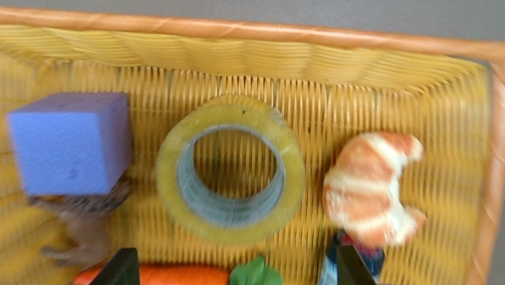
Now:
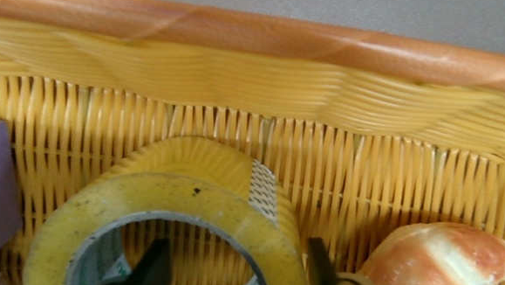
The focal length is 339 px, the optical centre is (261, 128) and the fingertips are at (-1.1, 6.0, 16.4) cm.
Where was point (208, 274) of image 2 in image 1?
[245, 181]
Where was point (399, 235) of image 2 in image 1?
[355, 139]
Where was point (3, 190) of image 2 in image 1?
[127, 132]
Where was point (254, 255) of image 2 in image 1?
[274, 145]
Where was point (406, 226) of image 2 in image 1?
[359, 135]
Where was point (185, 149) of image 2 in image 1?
[231, 98]
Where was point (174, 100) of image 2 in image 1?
[221, 73]
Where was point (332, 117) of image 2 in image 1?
[311, 75]
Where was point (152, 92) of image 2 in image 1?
[209, 68]
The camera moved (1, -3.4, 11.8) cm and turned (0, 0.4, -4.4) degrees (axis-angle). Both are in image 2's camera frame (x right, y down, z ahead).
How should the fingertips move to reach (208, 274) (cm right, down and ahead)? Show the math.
Same point in image 1: (245, 181)
Lens distortion: small
With the camera's turn undone = (245, 181) rotated by (0, -0.4, 4.4) degrees = (239, 180)
Parallax in y = 180 - 274 = -94 px
Pixels from centre = 180 - 128 = 52 px
Depth = (focal length × move down - pixels from centre × move ahead) / parallax = (339 × (-3.4) - 52 × 11.8) / (-94) = (-1152.6 - 613.6) / (-94) = -1766.2 / (-94) = 18.8 cm
Right of the camera = (x - centre x) × depth / focal length = (208 - 261) × 18.8 / 339 = -2.9 cm
Down from the camera = (y - centre y) × depth / focal length = (274 - 128) × 18.8 / 339 = 8.1 cm
From the fingertips = (right, down, depth) - fingertips = (-2.9, 8.1, 18.8) - (-1.1, 6.0, 16.4) = (-1.8, 2.1, 2.4) cm
Would closing now pinch that exact spot? no
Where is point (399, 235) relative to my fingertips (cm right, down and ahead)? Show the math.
Same point in image 1: (355, 139)
Lens distortion: small
With the camera's turn undone = (355, 139) rotated by (0, -0.4, 4.4) degrees = (351, 146)
Parallax in y = 146 - 235 = -89 px
Pixels from centre = 146 - 128 = 18 px
Depth = (focal length × move down - pixels from centre × move ahead) / parallax = (339 × (-3.4) - 18 × 11.8) / (-89) = (-1152.6 - 212.4) / (-89) = -1365 / (-89) = 15.3 cm
Right of the camera = (x - centre x) × depth / focal length = (399 - 261) × 15.3 / 339 = 6.2 cm
Down from the camera = (y - centre y) × depth / focal length = (235 - 128) × 15.3 / 339 = 4.8 cm
From the fingertips = (right, down, depth) - fingertips = (6.2, 4.8, 15.3) - (-1.1, 6.0, 16.4) = (7.3, -1.2, -1.1) cm
Would closing now pinch that exact spot? no
